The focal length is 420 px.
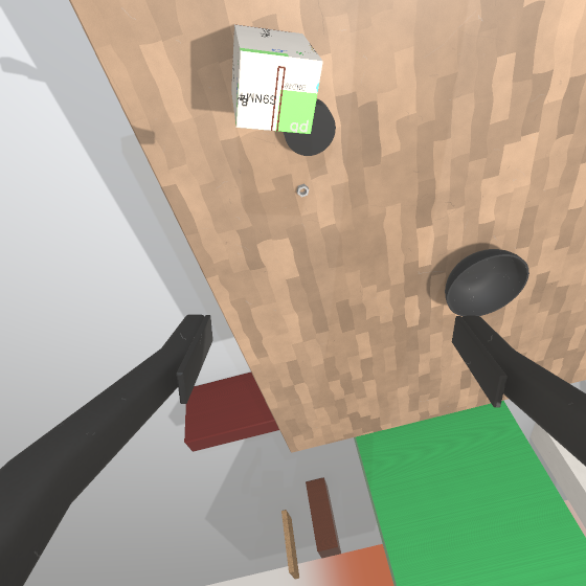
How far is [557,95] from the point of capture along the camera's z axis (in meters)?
0.480

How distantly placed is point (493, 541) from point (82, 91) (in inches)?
58.63

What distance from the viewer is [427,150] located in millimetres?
502

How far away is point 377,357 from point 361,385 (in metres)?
0.086

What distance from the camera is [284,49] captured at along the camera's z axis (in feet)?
1.112

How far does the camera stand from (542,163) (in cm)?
53.8

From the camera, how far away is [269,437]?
2369 millimetres

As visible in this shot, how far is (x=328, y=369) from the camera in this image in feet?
2.522

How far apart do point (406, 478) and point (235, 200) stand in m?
0.945

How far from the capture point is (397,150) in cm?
49.6

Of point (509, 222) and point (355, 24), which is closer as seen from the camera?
point (355, 24)

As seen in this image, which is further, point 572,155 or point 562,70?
point 572,155

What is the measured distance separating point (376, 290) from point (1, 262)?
4.239 feet

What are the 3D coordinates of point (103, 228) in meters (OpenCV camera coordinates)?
(-0.603, -0.204, 1.335)

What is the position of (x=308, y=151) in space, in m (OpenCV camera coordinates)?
(0.017, -0.154, 0.458)

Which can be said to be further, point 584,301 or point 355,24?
point 584,301

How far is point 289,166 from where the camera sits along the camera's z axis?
0.490 metres
